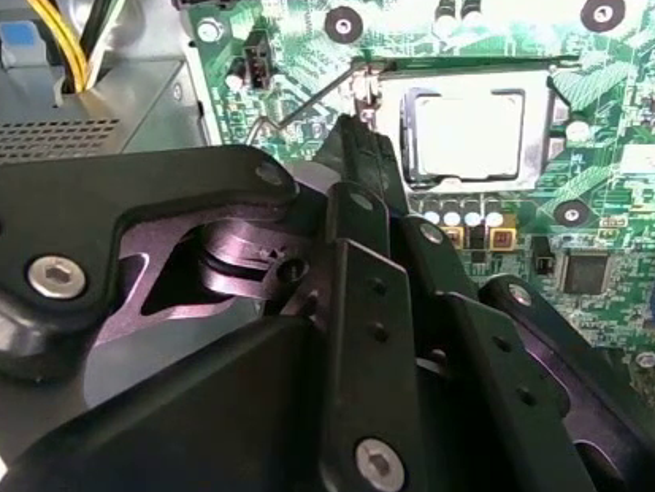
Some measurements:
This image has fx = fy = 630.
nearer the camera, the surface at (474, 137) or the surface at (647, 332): surface at (474, 137)
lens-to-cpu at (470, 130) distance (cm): 20.2
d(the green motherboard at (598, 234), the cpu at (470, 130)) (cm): 6.9
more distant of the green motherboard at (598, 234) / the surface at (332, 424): green motherboard at (598, 234)
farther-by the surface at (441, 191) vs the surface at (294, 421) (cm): 14.7
